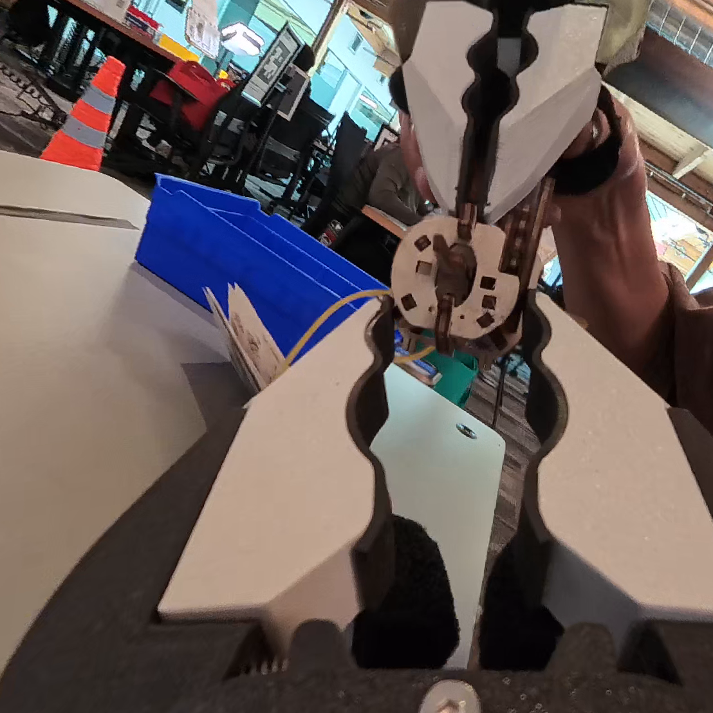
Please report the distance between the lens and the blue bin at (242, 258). around 60.1 cm
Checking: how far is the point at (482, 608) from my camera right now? around 36.0 cm
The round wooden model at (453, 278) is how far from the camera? around 13.1 cm
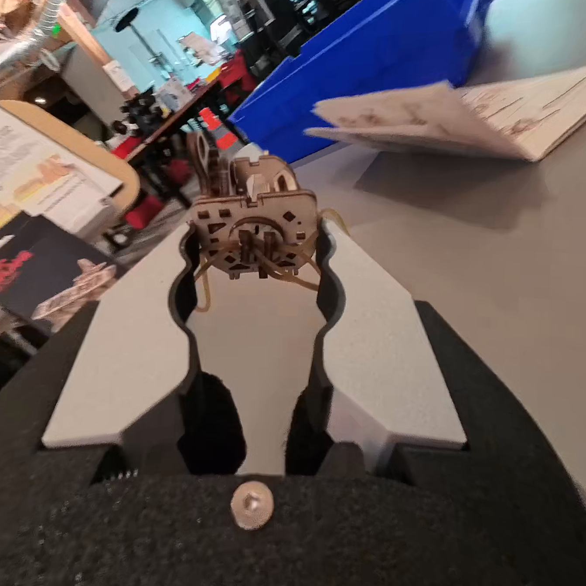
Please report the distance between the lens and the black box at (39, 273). around 31.7 cm
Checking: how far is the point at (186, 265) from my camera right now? around 10.4 cm
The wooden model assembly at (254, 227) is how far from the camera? around 12.7 cm
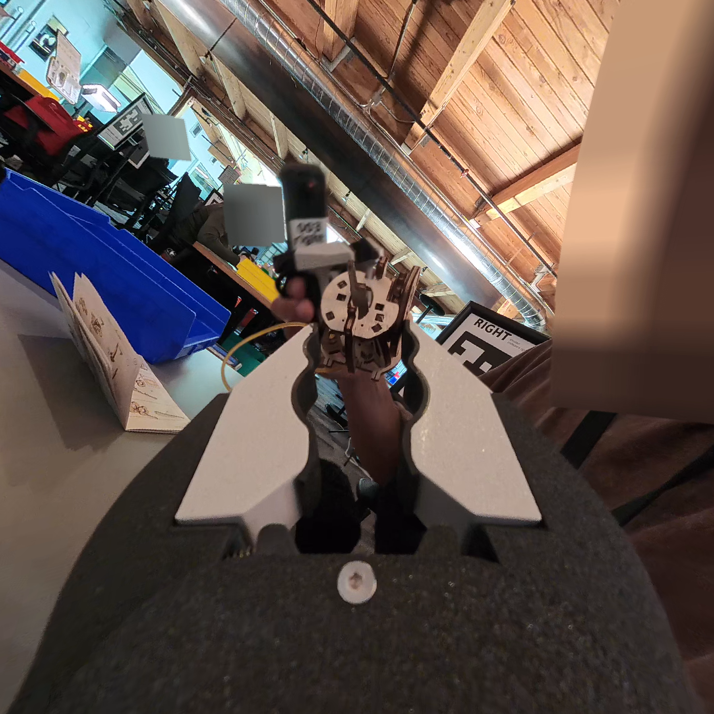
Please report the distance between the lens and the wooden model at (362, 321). around 13.7 cm
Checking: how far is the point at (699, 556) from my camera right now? around 17.9 cm
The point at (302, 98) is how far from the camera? around 389.2 cm
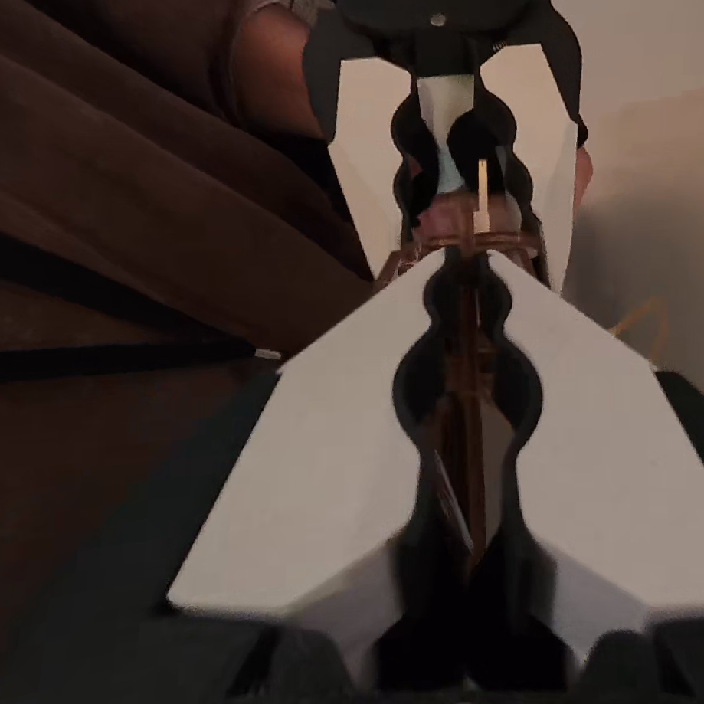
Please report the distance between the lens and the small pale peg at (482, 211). around 15.3 cm
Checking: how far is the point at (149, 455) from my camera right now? around 35.6 cm
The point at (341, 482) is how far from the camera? around 8.0 cm
